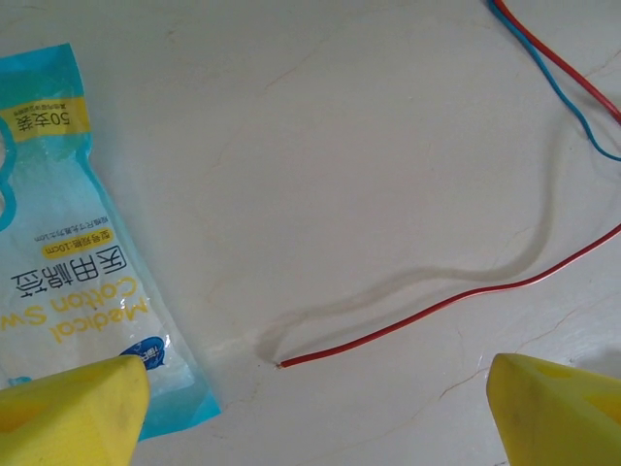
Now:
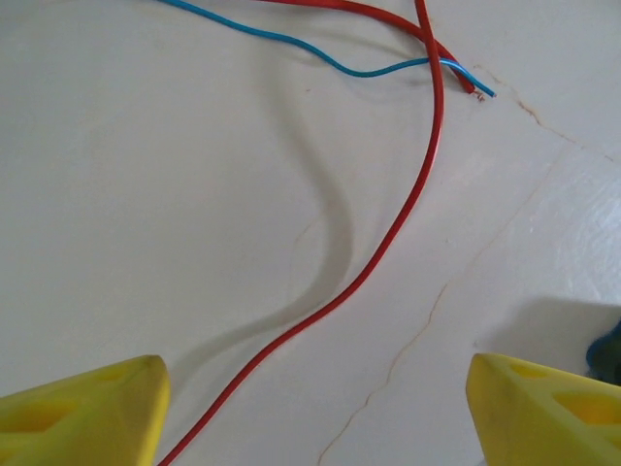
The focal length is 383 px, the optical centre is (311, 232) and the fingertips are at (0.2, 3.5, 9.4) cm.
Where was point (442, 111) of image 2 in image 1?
out of view
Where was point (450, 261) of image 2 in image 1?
[586, 295]
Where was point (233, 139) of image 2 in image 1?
[517, 153]
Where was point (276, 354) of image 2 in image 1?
[469, 300]
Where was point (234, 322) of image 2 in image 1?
[456, 264]
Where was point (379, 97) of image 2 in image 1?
[606, 174]
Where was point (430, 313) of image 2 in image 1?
[558, 322]
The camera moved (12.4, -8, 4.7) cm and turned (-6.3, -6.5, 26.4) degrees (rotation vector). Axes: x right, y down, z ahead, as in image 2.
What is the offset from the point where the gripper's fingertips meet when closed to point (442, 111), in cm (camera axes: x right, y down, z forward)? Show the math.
Match in image 1: out of view, so can't triangulate
Depth by eye ≈ 13.4 cm
Right of the camera = (x − centre x) × depth / focal length = (442 − 311) × 13.4 / 383 = 4.6 cm
Down from the camera = (y − centre y) × depth / focal length = (111 − 232) × 13.4 / 383 = -4.2 cm
From the fingertips = (right, down, depth) − fingertips = (4.6, -4.2, 13.4) − (0.2, 3.5, 9.4) = (4.4, -7.7, 4.0) cm
Between the fingers? no
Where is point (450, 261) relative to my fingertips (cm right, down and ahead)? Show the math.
Match in image 1: (586, 295)
Lens distortion: small
Corrected for the turn = (586, 295) rotated by (6.3, 6.5, -26.4) degrees = (648, 106)
Shift in x = 648 − 450 = 198 px
Pixels from centre = 648 − 311 = 337 px
Depth = (focal length × move right − pixels from centre × move ahead) / shift = (383 × 12.4 − 337 × 4.7) / 198 = (4749.2 − 1583.9) / 198 = 3165.3 / 198 = 16.0 cm
Right of the camera = (x − centre x) × depth / focal length = (450 − 311) × 16.0 / 383 = 5.8 cm
Down from the camera = (y − centre y) × depth / focal length = (261 − 232) × 16.0 / 383 = 1.2 cm
From the fingertips = (right, down, depth) − fingertips = (5.8, 1.2, 16.0) − (0.2, 3.5, 9.4) = (5.6, -2.3, 6.6) cm
Between the fingers? no
